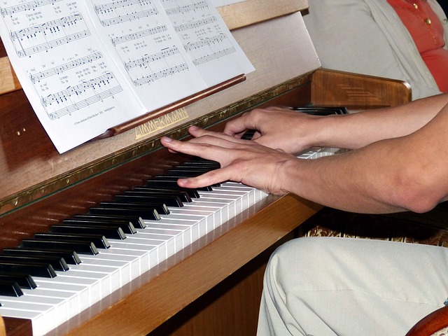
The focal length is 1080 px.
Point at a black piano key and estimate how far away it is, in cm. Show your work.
Position in the image: (75, 238)
Edges: (34, 234), (108, 242)
Span in pixels = √((108 - 34)² + (242 - 234)²) = 74 px
Real span ≈ 8.4 cm
Depth = focal length × real span / span in pixels = 1080 × 8.4 / 74 = 122.6 cm
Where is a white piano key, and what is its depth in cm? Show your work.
Position in the image: (172, 226)
Edges: (145, 220), (191, 234)
Span in pixels = √((191 - 145)² + (234 - 220)²) = 48 px
Real span ≈ 5.7 cm
Depth = focal length × real span / span in pixels = 1080 × 5.7 / 48 = 128.2 cm
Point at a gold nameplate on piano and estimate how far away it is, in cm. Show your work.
Position in the image: (160, 123)
Edges: (135, 134), (186, 112)
Span in pixels = √((186 - 135)² + (134 - 112)²) = 56 px
Real span ≈ 7.5 cm
Depth = focal length × real span / span in pixels = 1080 × 7.5 / 56 = 144.6 cm
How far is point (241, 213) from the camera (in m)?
1.358
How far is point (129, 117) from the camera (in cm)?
135.8
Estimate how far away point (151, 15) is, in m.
1.473
